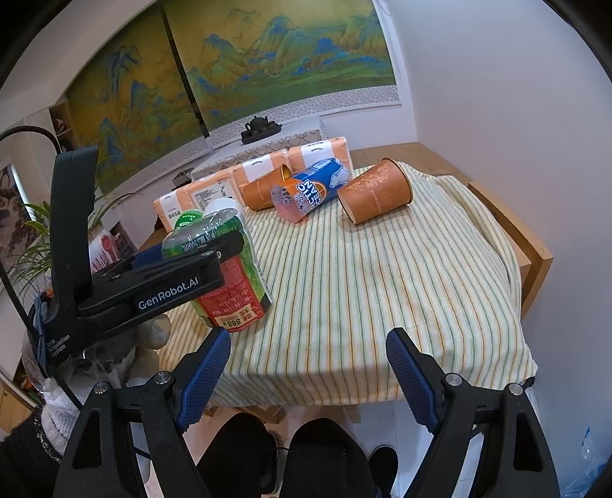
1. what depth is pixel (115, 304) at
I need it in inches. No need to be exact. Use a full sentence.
From where the picture was taken, pixel (115, 304) is about 3 inches away.
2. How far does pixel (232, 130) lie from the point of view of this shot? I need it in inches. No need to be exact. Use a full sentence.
Along the camera's viewing axis, pixel (232, 130) is 64 inches out.
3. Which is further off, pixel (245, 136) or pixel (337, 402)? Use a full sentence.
In terms of distance to the camera, between pixel (245, 136) and pixel (337, 402) the larger belongs to pixel (245, 136).
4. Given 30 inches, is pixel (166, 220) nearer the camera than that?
yep
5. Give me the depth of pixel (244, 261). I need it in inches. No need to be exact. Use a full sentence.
The depth of pixel (244, 261) is 7 inches.
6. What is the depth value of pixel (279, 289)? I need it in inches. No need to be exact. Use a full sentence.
Along the camera's viewing axis, pixel (279, 289) is 10 inches out.
